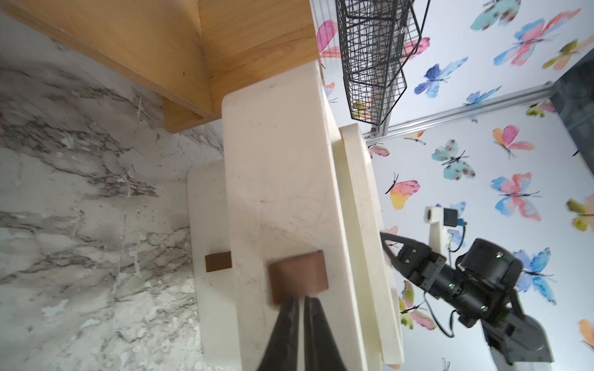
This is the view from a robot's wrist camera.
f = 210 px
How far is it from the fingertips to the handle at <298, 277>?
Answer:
~1.3 cm
